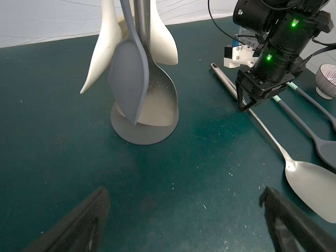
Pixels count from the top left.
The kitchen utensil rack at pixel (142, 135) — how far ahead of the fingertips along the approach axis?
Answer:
19cm
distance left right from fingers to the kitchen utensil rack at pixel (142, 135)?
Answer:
left by 8cm
